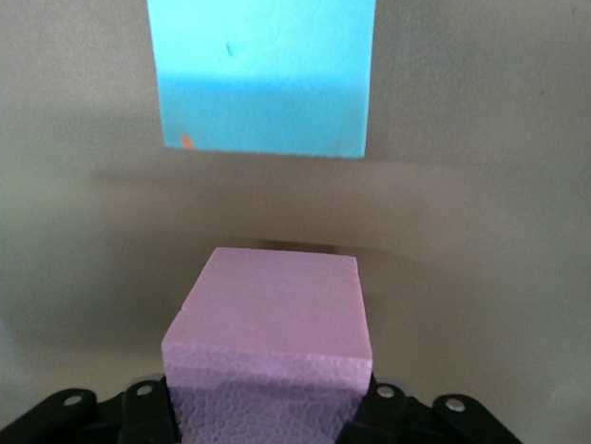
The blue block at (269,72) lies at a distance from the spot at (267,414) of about 3.8 inches.
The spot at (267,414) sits 4.2 inches from the camera.
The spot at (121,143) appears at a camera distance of 6.9 inches.
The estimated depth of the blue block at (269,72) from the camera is 3.9 inches.
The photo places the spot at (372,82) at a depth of 5.8 inches.
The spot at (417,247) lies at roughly 6.9 inches from the camera.
